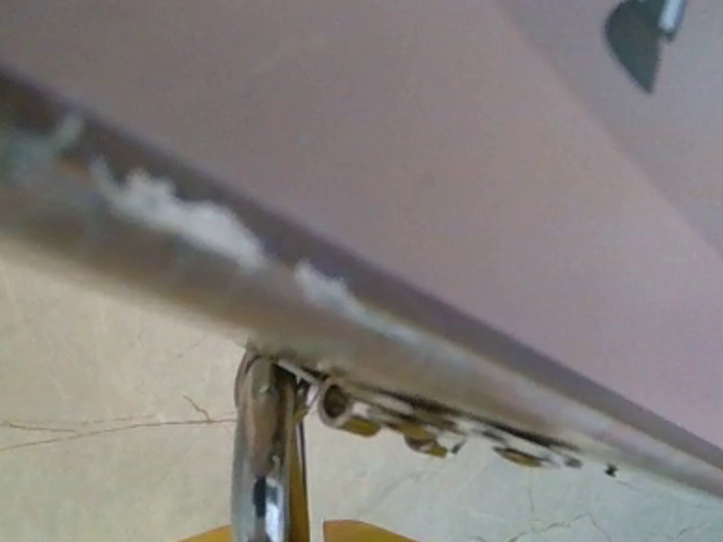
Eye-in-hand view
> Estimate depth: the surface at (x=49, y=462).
The camera is separated from the surface at (x=49, y=462) by 111 mm.
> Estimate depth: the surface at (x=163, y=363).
The camera is separated from the surface at (x=163, y=363) by 122 mm.
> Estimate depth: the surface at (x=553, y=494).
The camera is separated from the surface at (x=553, y=494) by 234 mm.
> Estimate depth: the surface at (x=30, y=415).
The camera is separated from the surface at (x=30, y=415) by 107 mm.
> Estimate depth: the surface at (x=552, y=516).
The camera is separated from the surface at (x=552, y=516) by 236 mm.
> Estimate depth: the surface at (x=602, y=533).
The camera is separated from the surface at (x=602, y=533) by 265 mm.
